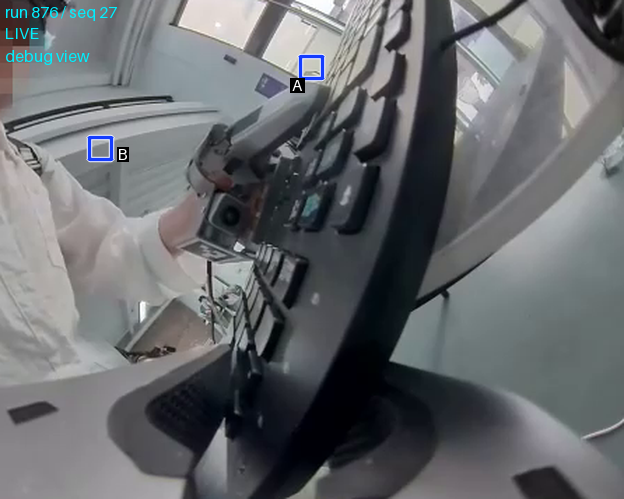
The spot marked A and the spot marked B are 3.1 m apart.
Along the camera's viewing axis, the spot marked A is 2.7 m out.
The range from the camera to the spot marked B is 1.2 m.
